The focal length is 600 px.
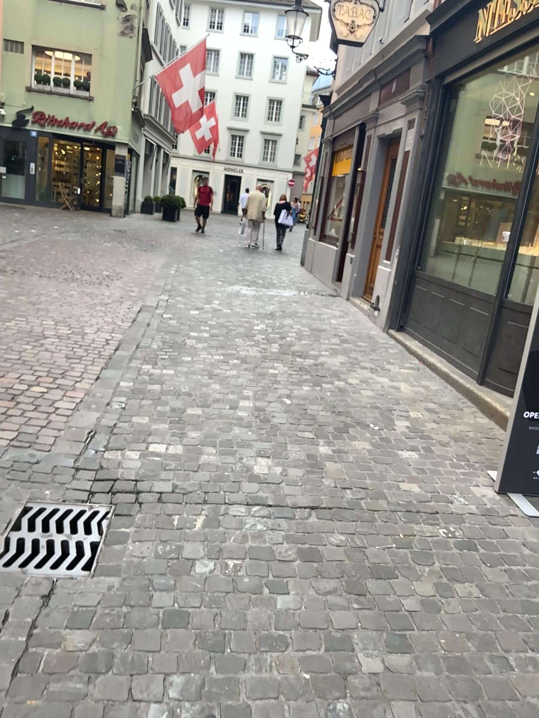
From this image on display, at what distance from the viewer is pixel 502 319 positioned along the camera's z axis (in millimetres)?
4578

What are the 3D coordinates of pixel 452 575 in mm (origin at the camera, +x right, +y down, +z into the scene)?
(726, 887, 2373)

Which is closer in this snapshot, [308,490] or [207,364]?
[308,490]

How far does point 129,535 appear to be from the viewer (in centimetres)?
242

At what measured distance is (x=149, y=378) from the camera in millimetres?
4254

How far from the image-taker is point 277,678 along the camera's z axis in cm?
177

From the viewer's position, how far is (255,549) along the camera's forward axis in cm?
240

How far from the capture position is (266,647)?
188cm

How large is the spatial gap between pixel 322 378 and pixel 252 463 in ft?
5.64

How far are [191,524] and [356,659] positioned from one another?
929mm

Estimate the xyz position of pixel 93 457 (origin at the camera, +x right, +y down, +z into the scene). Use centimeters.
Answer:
(-90, 54, 307)

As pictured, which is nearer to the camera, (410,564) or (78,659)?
(78,659)

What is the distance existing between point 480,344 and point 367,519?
2.60 metres

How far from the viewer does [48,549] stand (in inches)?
89.4

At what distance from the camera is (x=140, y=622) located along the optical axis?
6.34 ft

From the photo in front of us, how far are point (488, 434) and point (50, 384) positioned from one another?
2909 mm

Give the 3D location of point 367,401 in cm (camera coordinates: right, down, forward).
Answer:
(73, 37, 438)

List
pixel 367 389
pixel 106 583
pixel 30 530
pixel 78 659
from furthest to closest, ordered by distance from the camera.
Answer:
1. pixel 367 389
2. pixel 30 530
3. pixel 106 583
4. pixel 78 659

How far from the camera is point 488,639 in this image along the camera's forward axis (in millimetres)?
2027

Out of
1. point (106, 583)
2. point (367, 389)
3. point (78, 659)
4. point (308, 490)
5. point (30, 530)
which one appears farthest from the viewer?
point (367, 389)

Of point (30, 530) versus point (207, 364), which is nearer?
point (30, 530)

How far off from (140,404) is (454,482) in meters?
1.94

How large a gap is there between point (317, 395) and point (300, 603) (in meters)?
2.33
